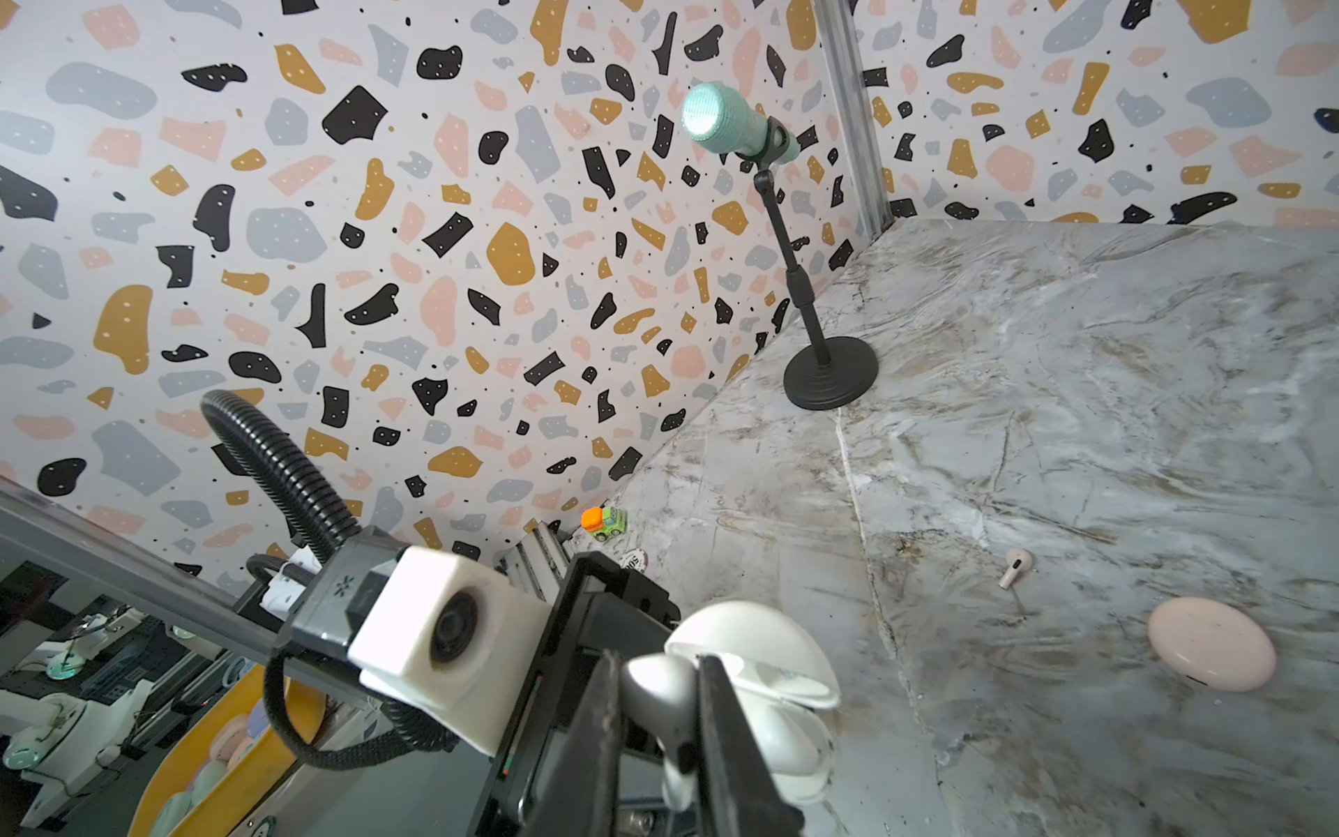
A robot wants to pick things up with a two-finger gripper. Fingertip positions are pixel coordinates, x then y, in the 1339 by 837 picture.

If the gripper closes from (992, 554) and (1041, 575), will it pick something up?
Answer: Yes

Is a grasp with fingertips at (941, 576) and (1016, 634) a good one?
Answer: No

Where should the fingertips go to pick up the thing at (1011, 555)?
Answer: [[988, 550], [1036, 584]]

